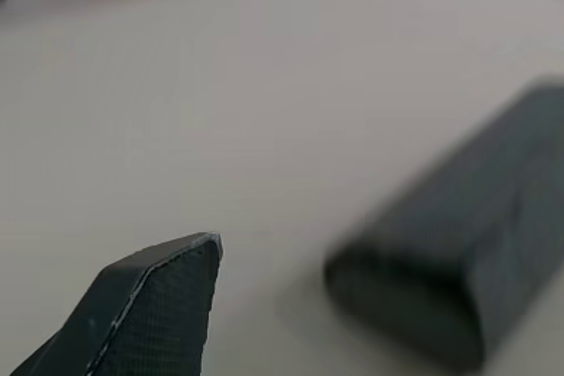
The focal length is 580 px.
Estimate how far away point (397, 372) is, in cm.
17.3
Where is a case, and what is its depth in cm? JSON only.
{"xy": [496, 222], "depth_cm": 17.7}
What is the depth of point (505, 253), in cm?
17.2
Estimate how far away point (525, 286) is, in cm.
17.8
